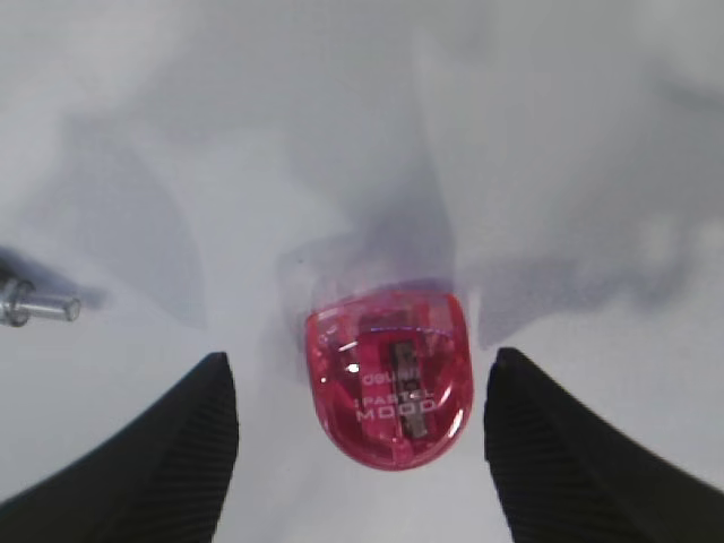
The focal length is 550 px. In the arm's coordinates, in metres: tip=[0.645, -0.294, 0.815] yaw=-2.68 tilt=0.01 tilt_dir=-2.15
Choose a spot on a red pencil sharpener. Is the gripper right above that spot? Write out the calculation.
Red pencil sharpener: pixel (388, 379)
Spot straight below the gripper: (358, 362)
Offset right in the image ≈ 0.006 m
Offset up in the image ≈ -0.003 m
Image right, in the arm's axes = (cos(yaw), sin(yaw)) = (cos(-2.68), sin(-2.68)) = (-0.895, -0.445)
Image up, in the arm's axes = (-sin(yaw), cos(yaw)) = (0.445, -0.895)
Move = offset right · image right + offset up · image up = 0.006 · (-0.895, -0.445) + (-0.003) · (0.445, -0.895) = (-0.007, 0.000) m
New position = tip + move = (0.645, -0.294) + (-0.007, 0.000) = (0.638, -0.294) m
Distance to move = √((-0.007)² + 0.000²) = 0.007 m
Lined up (within 0.02 m)? 0.007 < 0.02, so yes
